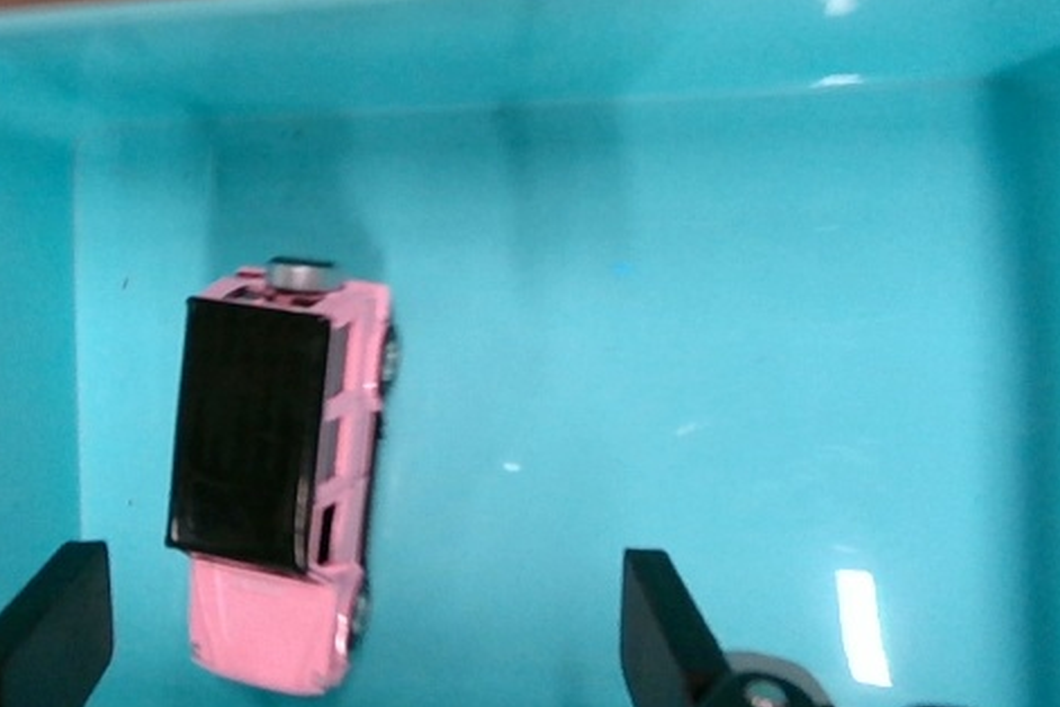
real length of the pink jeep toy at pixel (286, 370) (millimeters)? 117 mm
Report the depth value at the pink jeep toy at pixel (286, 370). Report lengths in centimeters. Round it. 22 cm
